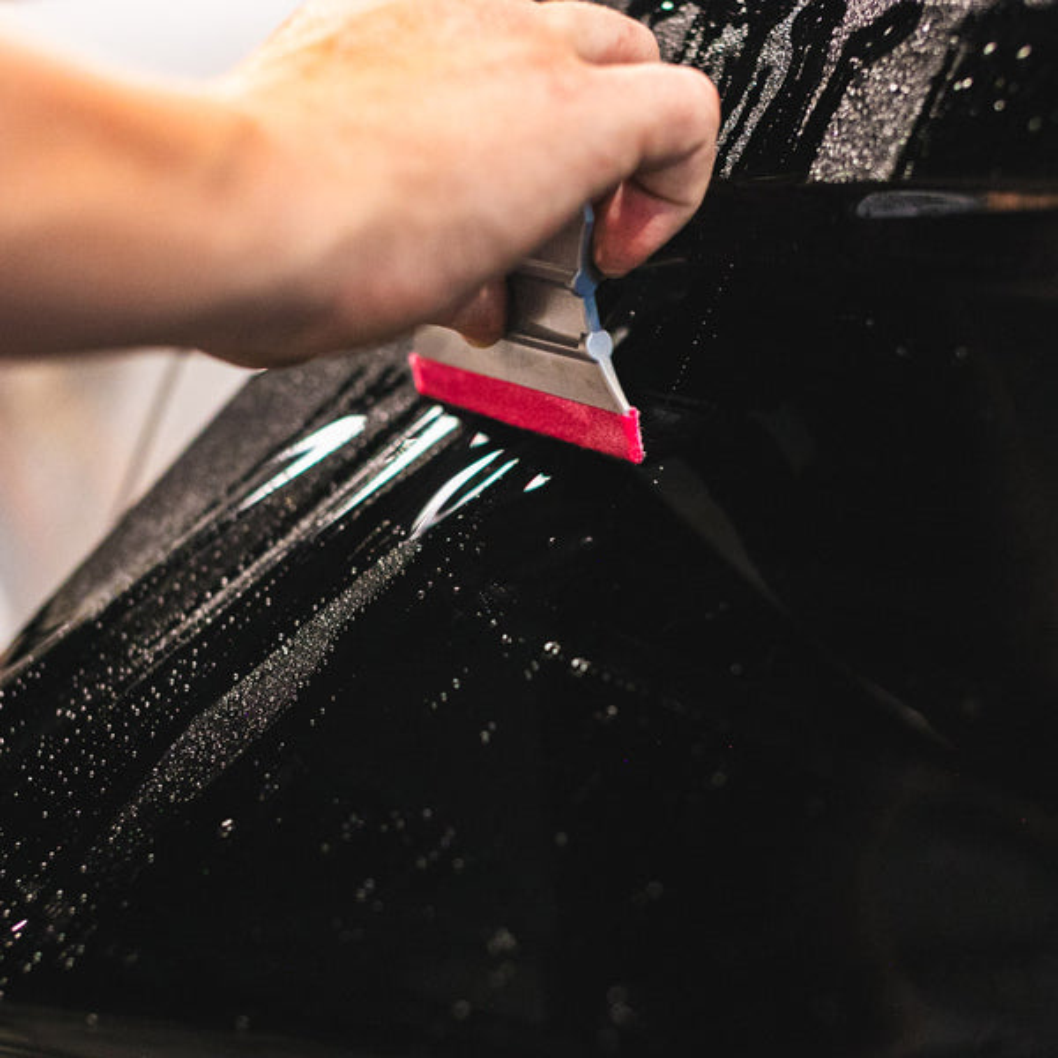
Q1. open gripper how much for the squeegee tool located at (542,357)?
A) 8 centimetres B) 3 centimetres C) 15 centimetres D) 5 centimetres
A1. A

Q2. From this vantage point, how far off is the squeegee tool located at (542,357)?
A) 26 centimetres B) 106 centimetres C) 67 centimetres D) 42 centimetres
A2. C

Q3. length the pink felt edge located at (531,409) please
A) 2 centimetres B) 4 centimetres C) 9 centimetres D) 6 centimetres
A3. C

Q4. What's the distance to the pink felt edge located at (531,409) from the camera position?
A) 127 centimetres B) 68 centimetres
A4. B

